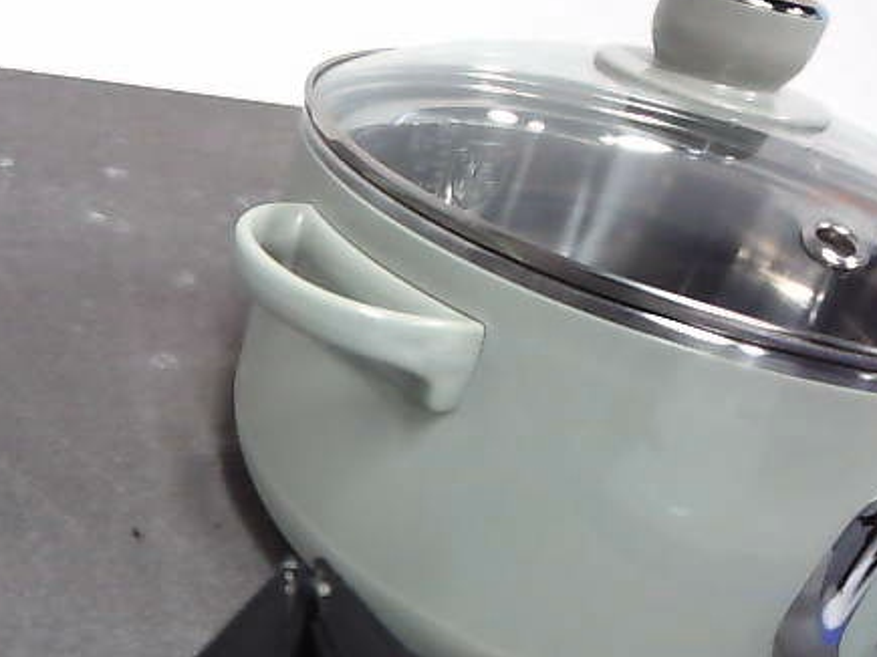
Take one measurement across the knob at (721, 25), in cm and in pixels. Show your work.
Actual size ~ 4.4 cm
Endpoints: (658, 10), (813, 49)
Apparent size = sqrt((813 - 658)**2 + (49 - 10)**2) = 160 px
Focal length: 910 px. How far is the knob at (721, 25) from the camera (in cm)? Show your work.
Distance = focal length * actual size / apparent size = 910 * 4.4 / 160 = 25.0 cm
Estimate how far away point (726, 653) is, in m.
0.239
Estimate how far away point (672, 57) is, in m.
0.274
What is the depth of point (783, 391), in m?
0.198
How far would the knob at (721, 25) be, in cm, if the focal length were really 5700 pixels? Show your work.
Distance = focal length * actual size / apparent size = 5700 * 4.4 / 160 = 156.8 cm
